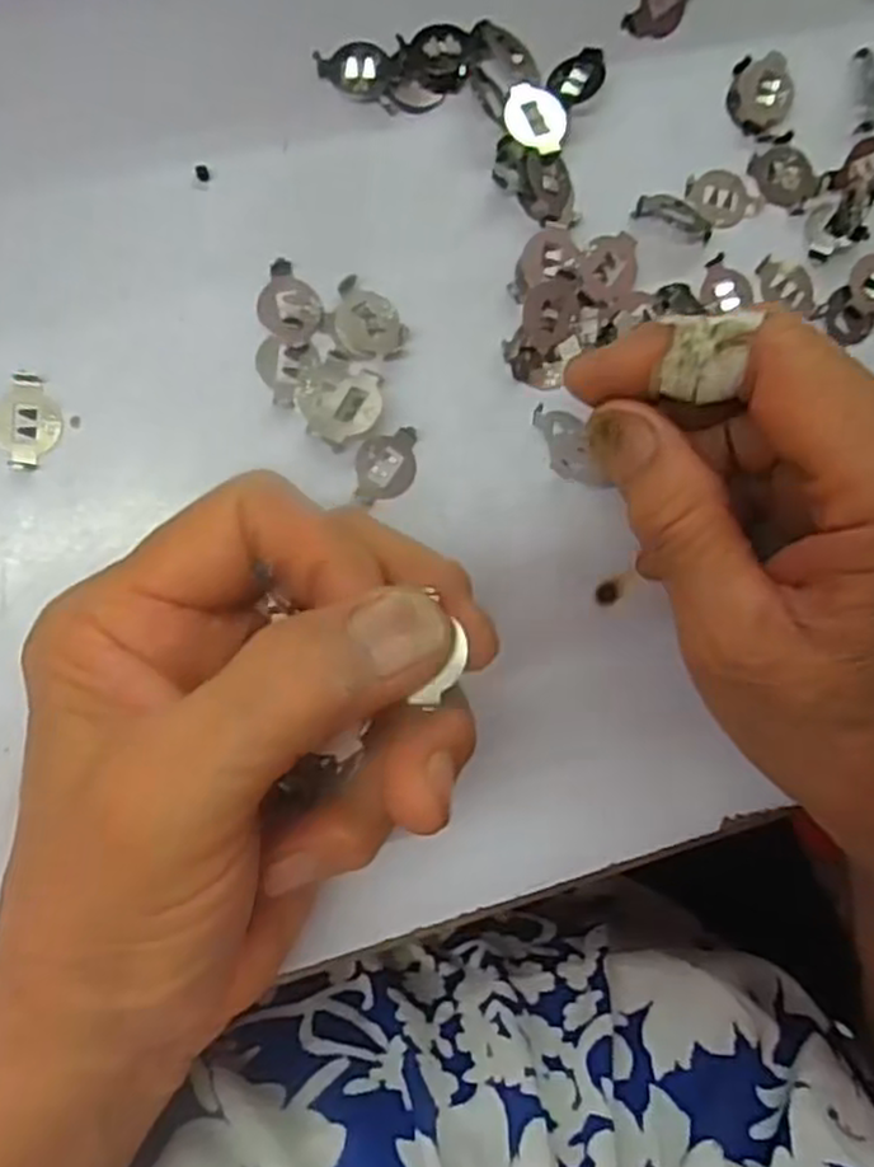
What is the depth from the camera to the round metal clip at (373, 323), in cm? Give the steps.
Edges: (354, 275), (355, 359)
Actual span across the line of sight ≈ 2.2 cm
Span in pixels = √((355 - 354)² + (359 - 275)²) = 84 px
Focal length ≈ 880 px
Distance from the camera = focal length · actual span / span in pixels = 880 · 2.2 / 84 = 23.0 cm
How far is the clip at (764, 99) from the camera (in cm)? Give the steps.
Edges: (766, 54), (766, 135)
Actual span across the line of sight ≈ 2.3 cm
Span in pixels = 135 - 54 = 81 px
Distance from the camera = focal length · actual span / span in pixels = 880 · 2.3 / 81 = 25.0 cm
